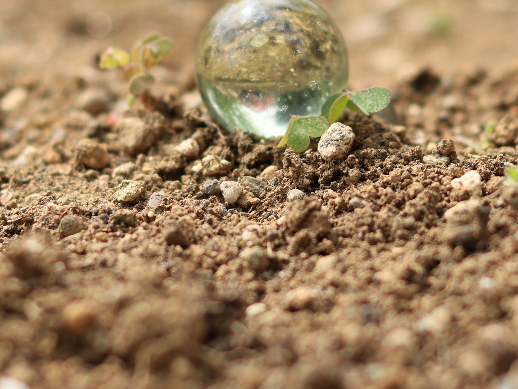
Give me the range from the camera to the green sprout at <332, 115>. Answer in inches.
10.9 in
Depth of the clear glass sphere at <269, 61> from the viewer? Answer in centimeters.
27.5 cm
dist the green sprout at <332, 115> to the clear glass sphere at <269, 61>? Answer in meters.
0.014 m
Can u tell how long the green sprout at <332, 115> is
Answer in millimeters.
20 mm
